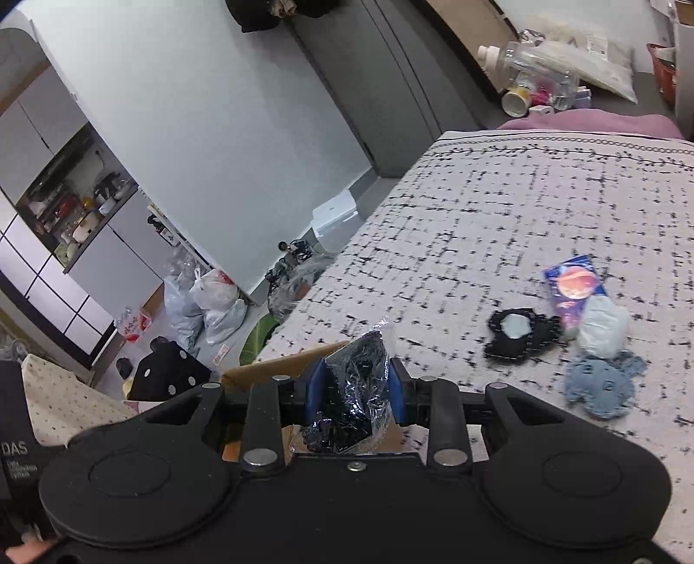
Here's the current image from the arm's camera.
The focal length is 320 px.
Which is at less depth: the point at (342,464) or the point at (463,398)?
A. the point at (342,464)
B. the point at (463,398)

A. the point at (342,464)

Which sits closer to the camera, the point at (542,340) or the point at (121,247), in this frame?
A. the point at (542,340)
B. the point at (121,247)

A. the point at (542,340)

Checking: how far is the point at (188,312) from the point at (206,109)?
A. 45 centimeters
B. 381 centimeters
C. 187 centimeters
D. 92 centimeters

D. 92 centimeters

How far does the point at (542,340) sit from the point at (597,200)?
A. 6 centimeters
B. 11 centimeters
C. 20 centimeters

C. 20 centimeters

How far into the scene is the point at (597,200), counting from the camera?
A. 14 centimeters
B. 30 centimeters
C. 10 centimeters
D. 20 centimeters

B. 30 centimeters

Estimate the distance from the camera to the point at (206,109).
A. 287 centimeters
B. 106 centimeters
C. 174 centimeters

B. 106 centimeters

